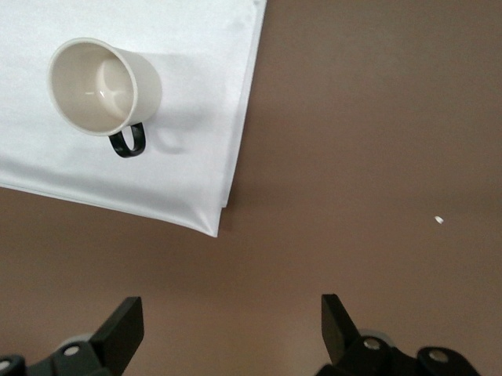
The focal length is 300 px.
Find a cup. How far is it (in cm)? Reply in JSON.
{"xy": [105, 89], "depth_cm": 39.1}
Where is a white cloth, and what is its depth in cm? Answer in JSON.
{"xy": [199, 43], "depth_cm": 36.2}
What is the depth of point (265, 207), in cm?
42.3
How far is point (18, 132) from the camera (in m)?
0.42
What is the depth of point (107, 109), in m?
0.39
